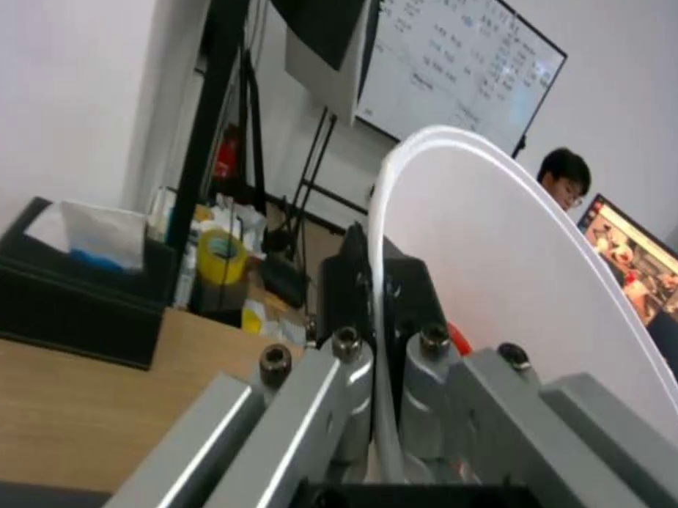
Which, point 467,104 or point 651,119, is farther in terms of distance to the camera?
point 651,119

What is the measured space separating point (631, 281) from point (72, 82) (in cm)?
163.5

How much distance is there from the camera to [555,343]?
0.227 metres

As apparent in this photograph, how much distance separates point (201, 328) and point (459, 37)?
248.7 cm

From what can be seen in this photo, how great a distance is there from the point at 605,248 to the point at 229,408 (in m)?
1.585

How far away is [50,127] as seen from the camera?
477 mm

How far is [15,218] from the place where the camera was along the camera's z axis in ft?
1.678

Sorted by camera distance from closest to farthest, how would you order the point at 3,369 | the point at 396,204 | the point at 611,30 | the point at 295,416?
the point at 295,416, the point at 396,204, the point at 3,369, the point at 611,30

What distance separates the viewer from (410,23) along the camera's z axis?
93.84 inches

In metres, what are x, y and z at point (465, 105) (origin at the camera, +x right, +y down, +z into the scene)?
(0.966, -0.852, 2.722)

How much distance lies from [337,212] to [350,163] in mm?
350

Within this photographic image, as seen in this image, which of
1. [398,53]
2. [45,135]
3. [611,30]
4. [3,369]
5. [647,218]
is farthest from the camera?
[647,218]

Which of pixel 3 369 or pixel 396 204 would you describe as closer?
pixel 396 204

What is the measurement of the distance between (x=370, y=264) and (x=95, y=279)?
0.483 m

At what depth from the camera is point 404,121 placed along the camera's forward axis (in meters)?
2.677

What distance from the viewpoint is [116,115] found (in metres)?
0.489

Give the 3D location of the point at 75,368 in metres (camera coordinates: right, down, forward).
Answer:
(-0.359, 0.117, 0.474)

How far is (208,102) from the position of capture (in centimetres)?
62.9

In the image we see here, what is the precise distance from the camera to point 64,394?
0.445 meters

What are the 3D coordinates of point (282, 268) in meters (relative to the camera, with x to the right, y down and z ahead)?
(-0.337, 0.064, 2.124)

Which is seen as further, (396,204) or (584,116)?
(584,116)

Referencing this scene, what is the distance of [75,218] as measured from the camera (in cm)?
42.6

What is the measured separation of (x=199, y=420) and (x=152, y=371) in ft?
1.745
